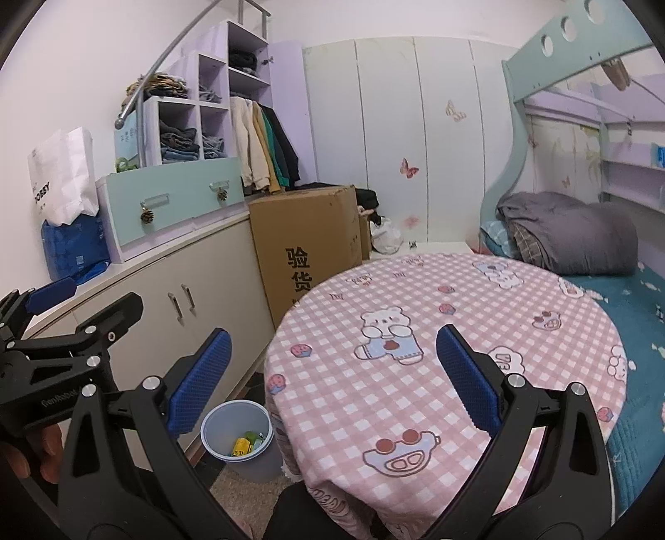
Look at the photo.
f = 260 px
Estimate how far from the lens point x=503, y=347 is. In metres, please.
0.259
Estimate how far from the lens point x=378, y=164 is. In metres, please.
1.576
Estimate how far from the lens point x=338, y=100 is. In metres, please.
1.481
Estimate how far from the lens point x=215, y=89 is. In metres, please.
1.066
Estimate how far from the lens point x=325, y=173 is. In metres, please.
1.677
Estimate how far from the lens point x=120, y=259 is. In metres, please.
0.618
